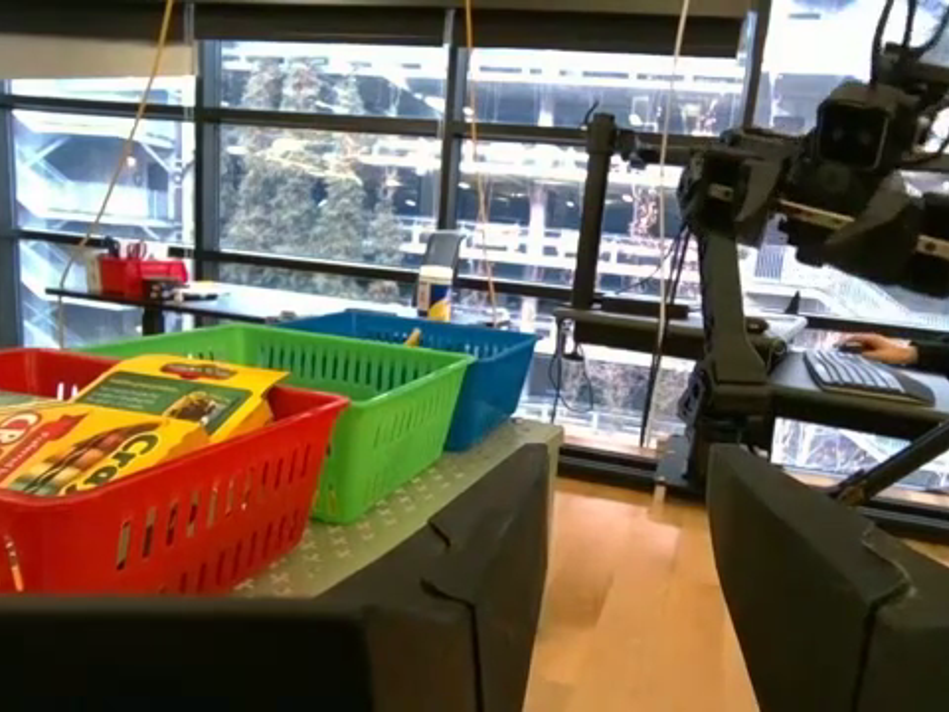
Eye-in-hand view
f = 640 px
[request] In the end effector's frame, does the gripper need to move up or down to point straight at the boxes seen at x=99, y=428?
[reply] down
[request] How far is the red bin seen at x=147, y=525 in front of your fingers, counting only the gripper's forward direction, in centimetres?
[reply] 4
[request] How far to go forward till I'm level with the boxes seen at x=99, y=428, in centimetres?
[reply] 8
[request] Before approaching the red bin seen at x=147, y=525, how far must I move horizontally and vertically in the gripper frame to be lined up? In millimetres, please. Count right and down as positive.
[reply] -118, 39
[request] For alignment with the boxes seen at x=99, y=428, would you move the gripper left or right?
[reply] left
